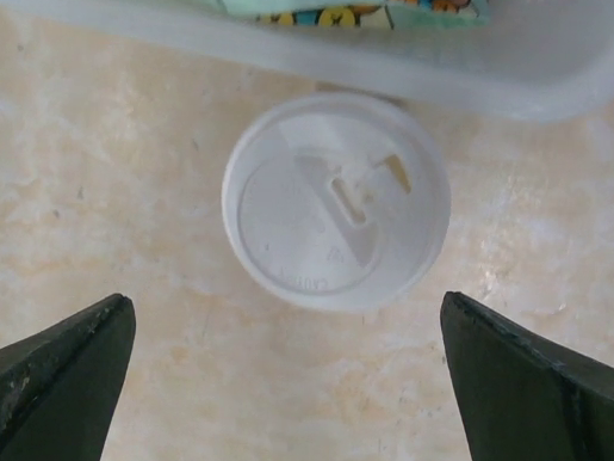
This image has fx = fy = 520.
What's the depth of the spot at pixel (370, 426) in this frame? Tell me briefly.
Relative to the camera, the spot at pixel (370, 426) sits at a depth of 35.8 centimetres.

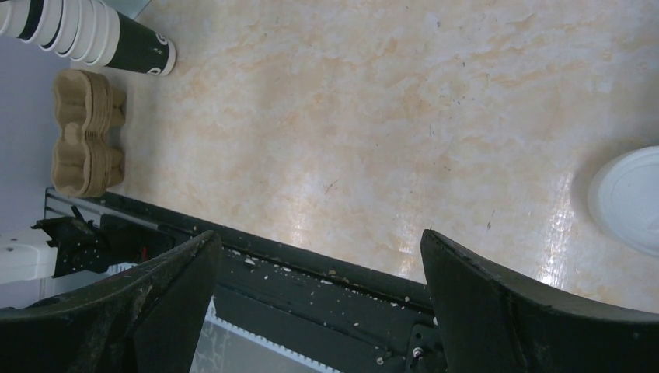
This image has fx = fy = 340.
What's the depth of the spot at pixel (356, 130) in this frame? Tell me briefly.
Relative to the camera, the spot at pixel (356, 130) sits at a depth of 43.1 centimetres.

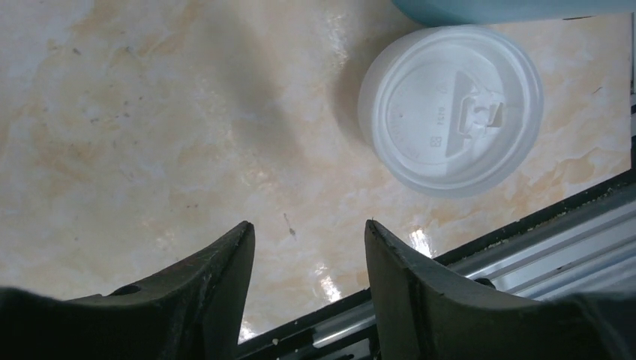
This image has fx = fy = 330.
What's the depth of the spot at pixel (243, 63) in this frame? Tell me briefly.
Relative to the camera, the spot at pixel (243, 63) sits at a depth of 20.5 centimetres.

